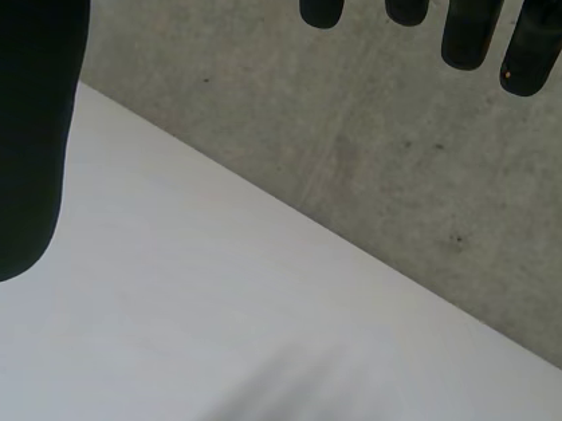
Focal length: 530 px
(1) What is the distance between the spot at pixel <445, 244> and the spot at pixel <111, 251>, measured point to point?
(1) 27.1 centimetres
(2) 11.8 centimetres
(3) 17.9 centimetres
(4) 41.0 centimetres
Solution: (4)
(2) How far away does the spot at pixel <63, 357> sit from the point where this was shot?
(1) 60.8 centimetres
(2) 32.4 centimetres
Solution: (2)
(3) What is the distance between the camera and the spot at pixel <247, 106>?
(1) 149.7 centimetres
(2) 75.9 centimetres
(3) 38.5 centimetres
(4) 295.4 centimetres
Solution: (2)
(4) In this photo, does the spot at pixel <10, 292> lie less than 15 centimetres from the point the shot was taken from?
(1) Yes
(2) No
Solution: (2)
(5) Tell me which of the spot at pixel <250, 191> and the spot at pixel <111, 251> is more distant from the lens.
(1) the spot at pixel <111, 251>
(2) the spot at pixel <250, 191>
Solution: (2)
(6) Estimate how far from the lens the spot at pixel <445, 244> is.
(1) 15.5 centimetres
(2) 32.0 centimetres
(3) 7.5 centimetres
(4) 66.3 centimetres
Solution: (4)
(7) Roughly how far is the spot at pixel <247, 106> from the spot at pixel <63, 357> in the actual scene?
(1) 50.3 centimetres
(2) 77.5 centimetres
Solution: (1)
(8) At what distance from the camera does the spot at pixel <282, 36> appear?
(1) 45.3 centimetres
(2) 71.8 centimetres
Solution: (2)
